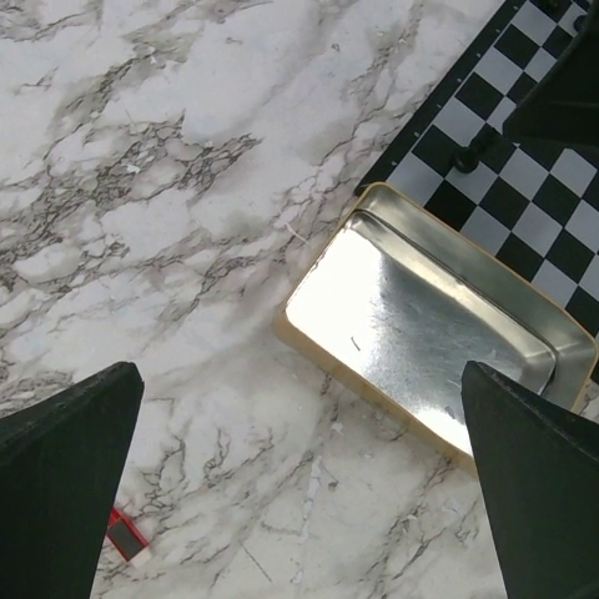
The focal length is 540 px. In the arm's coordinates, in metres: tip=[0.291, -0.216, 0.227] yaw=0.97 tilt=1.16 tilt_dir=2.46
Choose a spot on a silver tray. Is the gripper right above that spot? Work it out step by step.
Silver tray: at (407, 305)
Where the gripper would land: (248, 423)
Gap right in the image ≈ 0.109 m
Gap up in the image ≈ 0.083 m
Image right, in the arm's axes = (cos(yaw), sin(yaw)) = (cos(0.97), sin(0.97)) = (0.565, 0.825)
Image up, in the arm's axes = (-sin(yaw), cos(yaw)) = (-0.825, 0.565)
Move = gap right × image right + gap up × image up = 0.109 × (0.565, 0.825) + 0.083 × (-0.825, 0.565) = (-0.007, 0.137) m
Goal = tip + move = (0.291, -0.216) + (-0.007, 0.137) = (0.284, -0.079) m
Length of the move = √((-0.007)² + 0.137²) = 0.137 m
Lined up (within 0.02 m)? 0.137 ≥ 0.02, so no
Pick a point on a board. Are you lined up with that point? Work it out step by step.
Board: at (568, 211)
Where the gripper would land: (248, 423)
Gap right in the image ≈ 0.237 m
Gap up in the image ≈ 0.160 m
Image right, in the arm's axes = (cos(yaw), sin(yaw)) = (cos(0.97), sin(0.97)) = (0.565, 0.825)
Image up, in the arm's axes = (-sin(yaw), cos(yaw)) = (-0.825, 0.565)
Move = gap right × image right + gap up × image up = 0.237 × (0.565, 0.825) + 0.160 × (-0.825, 0.565) = (0.002, 0.286) m
Goal = tip + move = (0.291, -0.216) + (0.002, 0.286) = (0.293, 0.070) m
Length of the move = √(0.002² + 0.286²) = 0.286 m
Lined up (within 0.02 m)? 0.286 ≥ 0.02, so no
